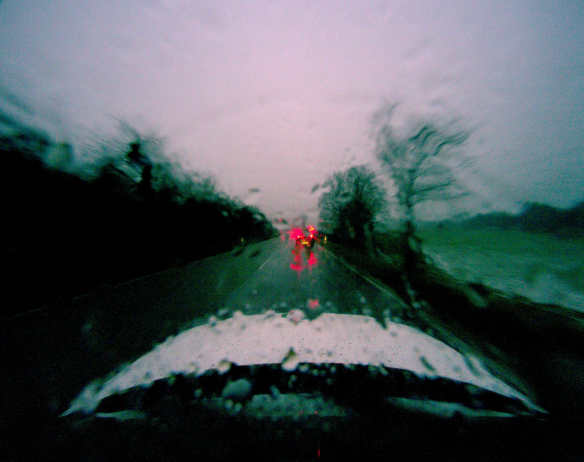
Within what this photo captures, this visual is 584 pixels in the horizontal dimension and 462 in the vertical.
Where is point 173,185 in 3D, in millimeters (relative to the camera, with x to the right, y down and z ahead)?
(-9779, -3499, 17398)

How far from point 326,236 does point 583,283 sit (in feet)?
65.0

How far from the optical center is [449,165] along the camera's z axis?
9677 mm

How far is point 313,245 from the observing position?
62.3 feet

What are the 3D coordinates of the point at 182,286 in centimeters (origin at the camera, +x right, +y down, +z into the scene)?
(-327, 162, 631)

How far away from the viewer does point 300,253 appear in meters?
19.0

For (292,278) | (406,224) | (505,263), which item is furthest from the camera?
(505,263)

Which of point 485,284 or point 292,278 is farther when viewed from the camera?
point 485,284

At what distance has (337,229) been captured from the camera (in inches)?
1794

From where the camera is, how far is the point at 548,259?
88.9ft

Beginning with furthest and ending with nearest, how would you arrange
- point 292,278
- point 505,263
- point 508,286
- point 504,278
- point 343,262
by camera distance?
point 505,263 → point 504,278 → point 508,286 → point 343,262 → point 292,278

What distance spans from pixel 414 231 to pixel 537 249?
44.5m

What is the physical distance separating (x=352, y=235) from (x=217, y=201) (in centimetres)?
2852

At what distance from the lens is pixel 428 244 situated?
10849 mm

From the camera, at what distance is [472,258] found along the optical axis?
28610 millimetres

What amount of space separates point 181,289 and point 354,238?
42.7 meters

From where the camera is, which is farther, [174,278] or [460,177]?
[460,177]

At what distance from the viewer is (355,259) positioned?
36.3ft

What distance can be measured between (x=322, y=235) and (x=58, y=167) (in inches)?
808

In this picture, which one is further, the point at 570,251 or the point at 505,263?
the point at 570,251

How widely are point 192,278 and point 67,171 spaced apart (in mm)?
8404

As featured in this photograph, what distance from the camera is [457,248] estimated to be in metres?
44.4

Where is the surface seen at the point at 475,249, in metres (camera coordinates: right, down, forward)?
(33.36, 3.61, 40.63)
